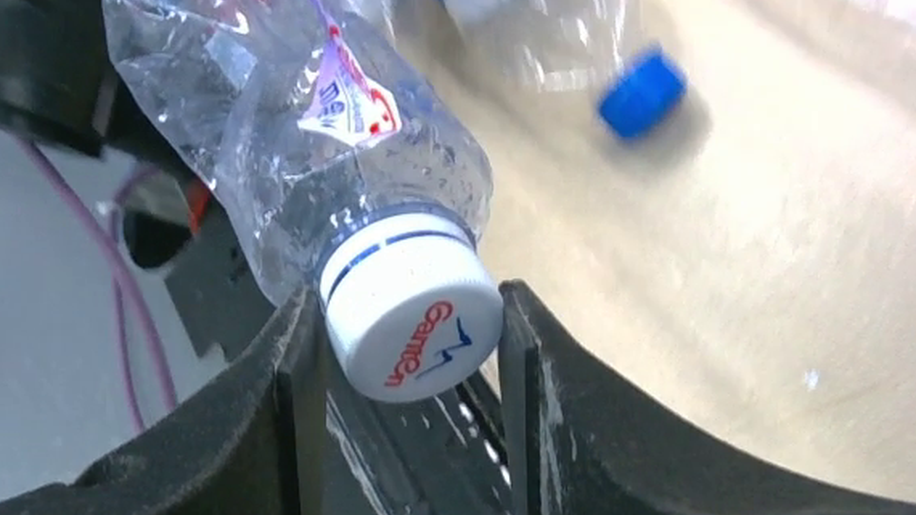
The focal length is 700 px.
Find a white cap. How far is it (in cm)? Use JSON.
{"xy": [410, 290], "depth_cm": 12.0}
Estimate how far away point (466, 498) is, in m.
0.306
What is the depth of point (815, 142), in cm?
28.0
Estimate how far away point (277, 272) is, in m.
0.150
